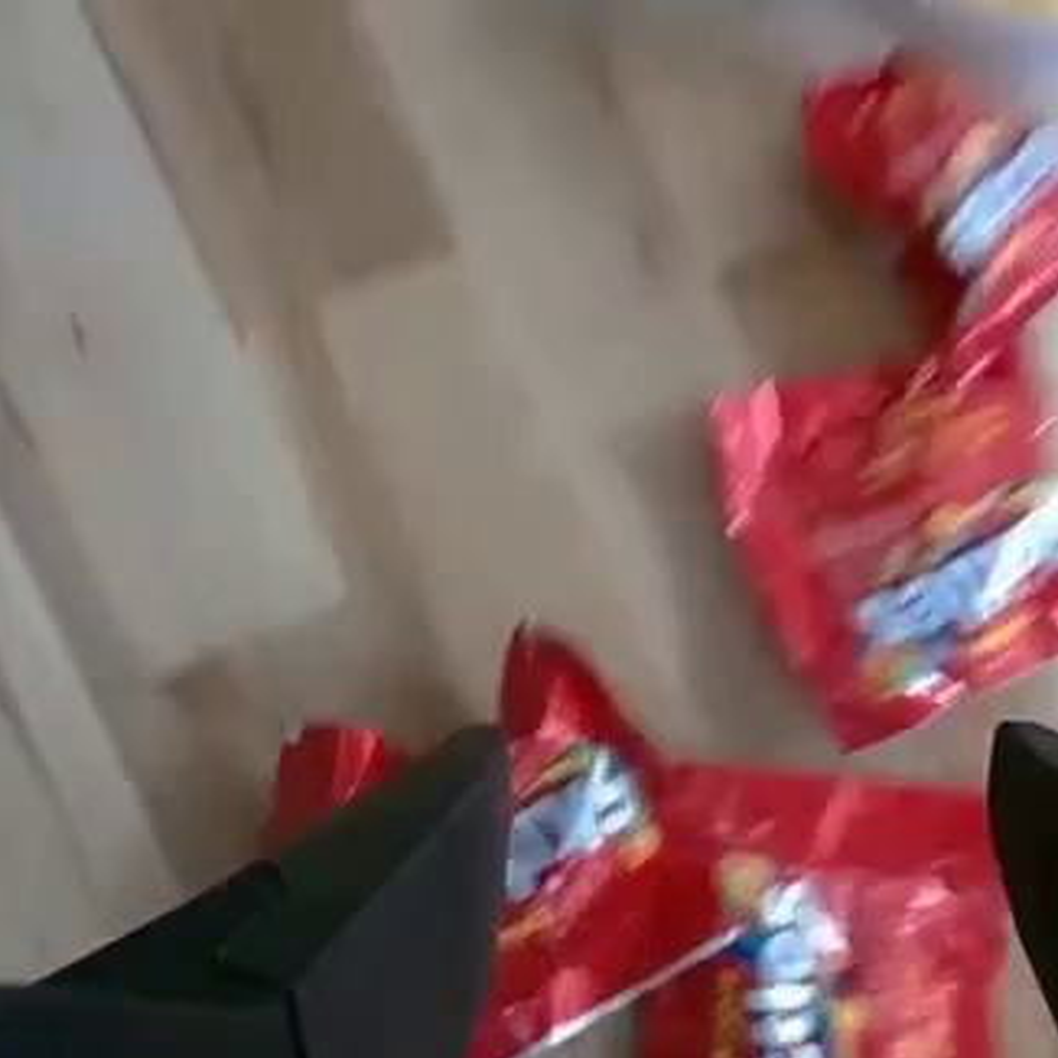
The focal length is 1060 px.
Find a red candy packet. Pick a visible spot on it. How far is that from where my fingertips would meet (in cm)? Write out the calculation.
Where the fingertips would meet: at (768, 766), depth ~ 10.9 cm
Red candy packet: at (922, 542), depth ~ 19.9 cm
Forward = object depth - fingertip depth = 19.9 - 10.9 = 9.0 cm
Right of the fingertips ~ 3.8 cm
Down from the fingertips ~ -2.7 cm
Straight-line distance = sqrt(forward**2 + right**2 + down**2) = sqrt(9.0**2 + 3.8**2 + (-2.7)**2) = 10.1 cm
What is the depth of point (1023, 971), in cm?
21.4
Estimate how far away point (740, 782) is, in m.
0.191
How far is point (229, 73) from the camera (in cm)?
18.2
